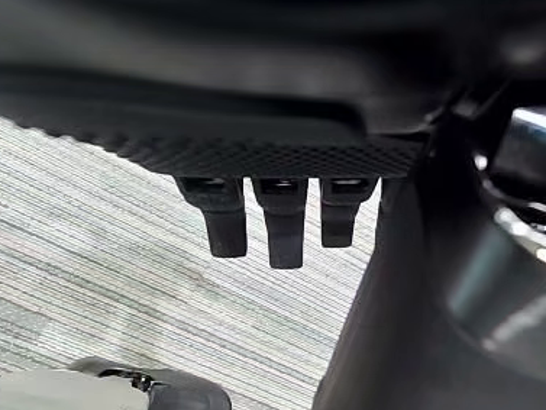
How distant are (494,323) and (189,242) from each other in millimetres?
569

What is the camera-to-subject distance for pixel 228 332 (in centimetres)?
60.4

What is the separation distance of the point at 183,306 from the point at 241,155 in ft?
1.759

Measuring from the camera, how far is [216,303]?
0.607 m

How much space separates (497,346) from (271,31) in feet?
0.172

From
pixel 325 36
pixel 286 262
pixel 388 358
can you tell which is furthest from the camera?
pixel 286 262

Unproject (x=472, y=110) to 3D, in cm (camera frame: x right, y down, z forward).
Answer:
(2.9, -1.4, 6.2)

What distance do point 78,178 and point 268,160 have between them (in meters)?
0.549

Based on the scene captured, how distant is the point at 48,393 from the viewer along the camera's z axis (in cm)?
29.4

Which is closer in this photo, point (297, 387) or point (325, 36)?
point (325, 36)

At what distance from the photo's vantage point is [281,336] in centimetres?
62.3

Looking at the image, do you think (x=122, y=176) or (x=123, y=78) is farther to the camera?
(x=122, y=176)

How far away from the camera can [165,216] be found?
0.607m

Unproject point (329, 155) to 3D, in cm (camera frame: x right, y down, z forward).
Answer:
(1.1, -0.9, 8.5)

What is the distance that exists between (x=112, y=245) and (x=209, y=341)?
6.83 inches

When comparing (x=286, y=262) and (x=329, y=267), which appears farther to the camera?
(x=329, y=267)

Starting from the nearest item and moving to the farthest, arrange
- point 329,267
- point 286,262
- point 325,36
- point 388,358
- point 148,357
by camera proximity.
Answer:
point 325,36
point 388,358
point 286,262
point 148,357
point 329,267

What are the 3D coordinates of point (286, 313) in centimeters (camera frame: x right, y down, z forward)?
(2.0, 15.7, 63.0)

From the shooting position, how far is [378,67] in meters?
0.055

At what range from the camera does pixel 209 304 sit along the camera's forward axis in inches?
23.77

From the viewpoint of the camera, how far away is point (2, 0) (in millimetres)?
53

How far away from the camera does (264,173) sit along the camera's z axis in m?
0.100

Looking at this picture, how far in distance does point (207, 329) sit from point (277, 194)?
1.623ft
